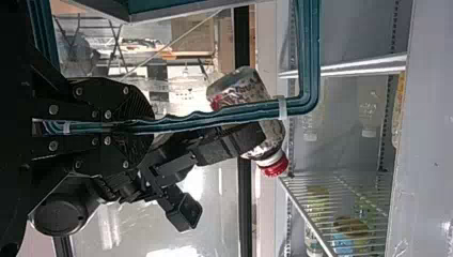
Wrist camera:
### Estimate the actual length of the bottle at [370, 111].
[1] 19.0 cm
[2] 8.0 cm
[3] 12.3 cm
[3]

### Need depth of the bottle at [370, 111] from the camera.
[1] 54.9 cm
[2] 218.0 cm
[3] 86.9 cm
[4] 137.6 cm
[1]

